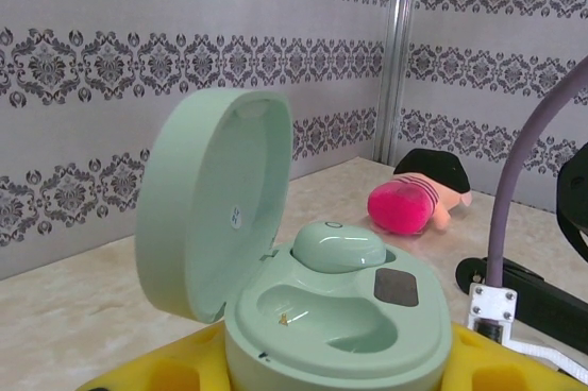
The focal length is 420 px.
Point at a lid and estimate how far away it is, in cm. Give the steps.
Pixel: (207, 207)
Edge pixels: (186, 317), (235, 89)
Size in pixels = sqrt((235 - 186)^2 + (317 - 89)^2) = 233 px
Physical size: about 3.8 cm
Distance = focal length * physical size / size in pixels = 420 * 3.8 / 233 = 6.8 cm
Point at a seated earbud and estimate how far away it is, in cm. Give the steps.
Pixel: (338, 247)
Edge pixels: (292, 248), (385, 248)
Size in pixels = 385 - 292 = 93 px
Physical size: about 2.0 cm
Distance = focal length * physical size / size in pixels = 420 * 2.0 / 93 = 9.0 cm
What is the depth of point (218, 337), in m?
0.078
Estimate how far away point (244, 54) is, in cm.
58.4
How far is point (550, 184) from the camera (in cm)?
76.4
